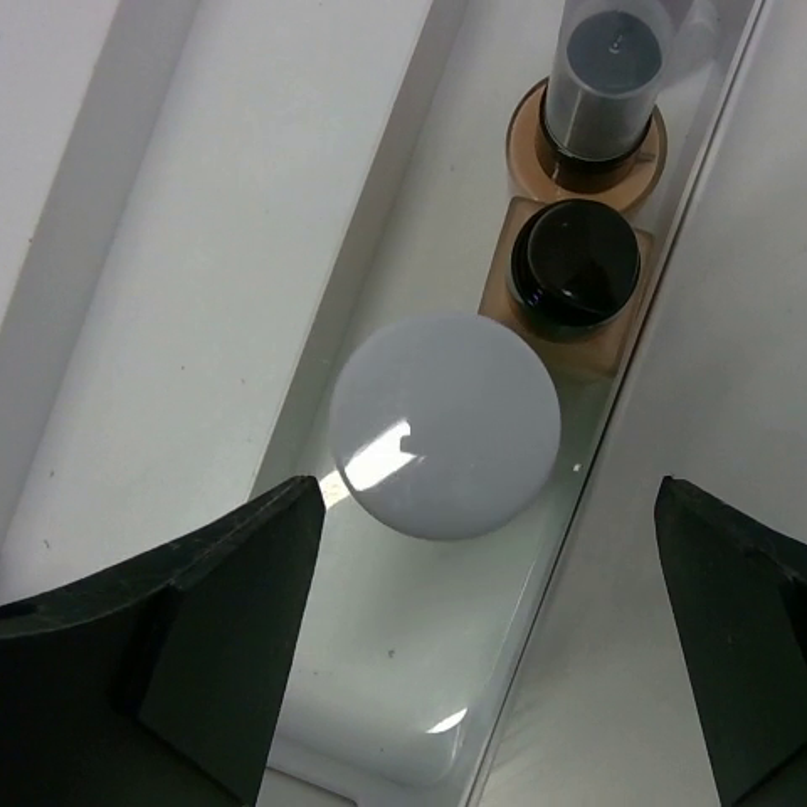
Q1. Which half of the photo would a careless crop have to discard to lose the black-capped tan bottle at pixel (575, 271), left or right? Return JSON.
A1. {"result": "right"}

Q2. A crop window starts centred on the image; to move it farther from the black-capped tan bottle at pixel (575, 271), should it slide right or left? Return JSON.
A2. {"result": "left"}

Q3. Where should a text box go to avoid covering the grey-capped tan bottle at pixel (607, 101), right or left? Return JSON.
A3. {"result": "left"}

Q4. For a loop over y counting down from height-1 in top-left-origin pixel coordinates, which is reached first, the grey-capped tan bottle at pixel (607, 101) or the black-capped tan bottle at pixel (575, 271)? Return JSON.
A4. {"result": "the black-capped tan bottle"}

